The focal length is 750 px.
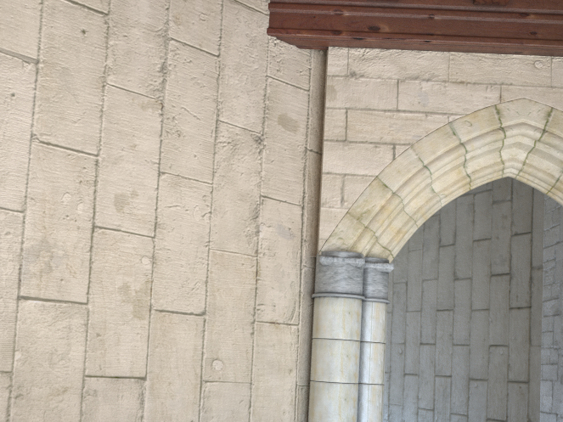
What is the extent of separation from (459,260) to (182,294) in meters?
4.58

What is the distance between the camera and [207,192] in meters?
3.86

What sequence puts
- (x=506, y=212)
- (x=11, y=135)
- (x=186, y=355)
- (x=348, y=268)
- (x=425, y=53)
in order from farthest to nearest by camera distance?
(x=506, y=212) → (x=425, y=53) → (x=348, y=268) → (x=186, y=355) → (x=11, y=135)

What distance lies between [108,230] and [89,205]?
0.47ft

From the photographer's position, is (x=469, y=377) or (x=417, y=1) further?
(x=469, y=377)

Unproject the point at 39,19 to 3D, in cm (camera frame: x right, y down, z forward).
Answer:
(-106, -83, 334)

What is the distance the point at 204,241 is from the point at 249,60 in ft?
3.41

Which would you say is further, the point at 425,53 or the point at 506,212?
the point at 506,212

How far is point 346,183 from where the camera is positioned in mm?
4236

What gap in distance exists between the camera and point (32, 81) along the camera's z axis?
328 centimetres

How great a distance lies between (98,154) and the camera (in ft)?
11.3

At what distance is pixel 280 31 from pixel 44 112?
1.51 metres

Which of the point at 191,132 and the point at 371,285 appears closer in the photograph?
the point at 191,132

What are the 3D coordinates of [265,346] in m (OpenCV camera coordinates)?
(-0.09, 0.73, 4.00)

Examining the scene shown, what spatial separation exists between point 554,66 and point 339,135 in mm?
1266

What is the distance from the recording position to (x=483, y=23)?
430 centimetres

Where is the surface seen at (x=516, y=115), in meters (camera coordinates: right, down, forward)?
(1.31, -0.52, 4.33)

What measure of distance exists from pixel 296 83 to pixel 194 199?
3.37ft

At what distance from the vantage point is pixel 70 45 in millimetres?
3425

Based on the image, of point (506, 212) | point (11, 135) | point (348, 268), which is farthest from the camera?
point (506, 212)

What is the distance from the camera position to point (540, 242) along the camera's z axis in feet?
22.3

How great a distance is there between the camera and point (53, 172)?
3.29m

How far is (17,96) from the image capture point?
3.22 metres
